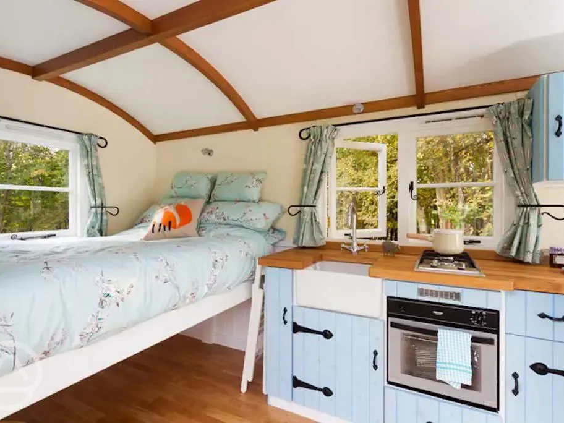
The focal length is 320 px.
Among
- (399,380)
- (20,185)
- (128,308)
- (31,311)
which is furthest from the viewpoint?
(20,185)

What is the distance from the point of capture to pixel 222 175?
2999 mm

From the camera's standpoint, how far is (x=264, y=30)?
202cm

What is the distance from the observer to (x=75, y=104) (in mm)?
2825

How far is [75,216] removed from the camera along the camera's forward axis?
2905mm

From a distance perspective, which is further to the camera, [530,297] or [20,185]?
[20,185]

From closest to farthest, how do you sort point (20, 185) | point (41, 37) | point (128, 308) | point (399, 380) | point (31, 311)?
1. point (31, 311)
2. point (128, 308)
3. point (399, 380)
4. point (41, 37)
5. point (20, 185)

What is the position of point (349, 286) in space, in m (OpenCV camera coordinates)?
(0.39, 0.43, 1.89)

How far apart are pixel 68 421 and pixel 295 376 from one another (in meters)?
1.40

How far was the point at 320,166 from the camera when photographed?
259 cm

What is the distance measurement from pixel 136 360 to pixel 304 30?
9.41ft

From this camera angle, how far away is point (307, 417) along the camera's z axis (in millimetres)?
2055

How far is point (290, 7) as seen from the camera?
1.83 meters

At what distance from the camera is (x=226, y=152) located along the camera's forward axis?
3.17m

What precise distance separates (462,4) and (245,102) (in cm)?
166

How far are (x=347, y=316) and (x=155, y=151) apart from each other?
2.81m

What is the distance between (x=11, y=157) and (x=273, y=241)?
2.21m

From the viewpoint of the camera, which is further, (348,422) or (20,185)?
(20,185)

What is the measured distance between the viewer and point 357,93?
8.05 feet

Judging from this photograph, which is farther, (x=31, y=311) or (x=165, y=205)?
(x=165, y=205)

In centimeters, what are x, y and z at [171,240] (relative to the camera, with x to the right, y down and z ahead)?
(-80, 21, 230)

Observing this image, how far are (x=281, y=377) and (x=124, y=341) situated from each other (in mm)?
1061

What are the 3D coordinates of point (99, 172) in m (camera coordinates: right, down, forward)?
(-1.70, -0.37, 2.95)
